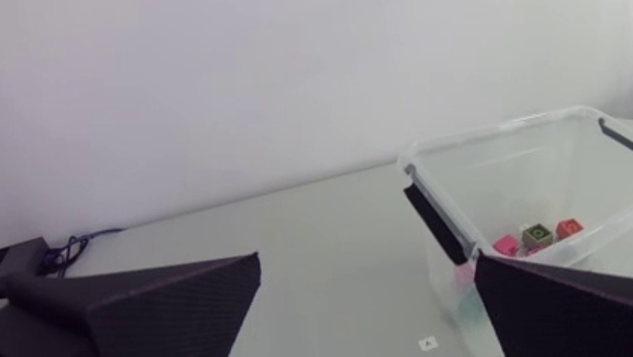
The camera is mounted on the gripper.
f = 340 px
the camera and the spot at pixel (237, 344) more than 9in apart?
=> Yes
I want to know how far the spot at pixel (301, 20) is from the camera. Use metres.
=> Somewhere near 0.512m.
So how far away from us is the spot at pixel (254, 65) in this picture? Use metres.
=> The spot at pixel (254, 65) sits about 0.538m away.
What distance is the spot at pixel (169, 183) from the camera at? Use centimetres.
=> Close to 61.4cm.
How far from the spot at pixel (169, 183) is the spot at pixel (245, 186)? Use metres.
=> Close to 0.149m.
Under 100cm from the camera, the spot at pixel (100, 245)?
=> Yes
